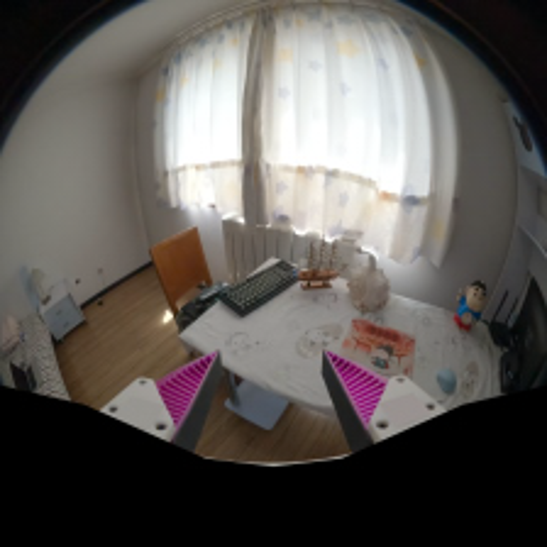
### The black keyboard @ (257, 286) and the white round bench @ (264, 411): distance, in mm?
approximately 706 millimeters

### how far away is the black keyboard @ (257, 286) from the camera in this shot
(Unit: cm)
approximately 82.0 centimeters

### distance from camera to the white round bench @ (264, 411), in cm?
approximately 97.1 centimeters

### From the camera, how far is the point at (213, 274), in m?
approximately 1.825 meters

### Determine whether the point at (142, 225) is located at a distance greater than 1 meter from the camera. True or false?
true

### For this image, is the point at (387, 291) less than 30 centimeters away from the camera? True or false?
false

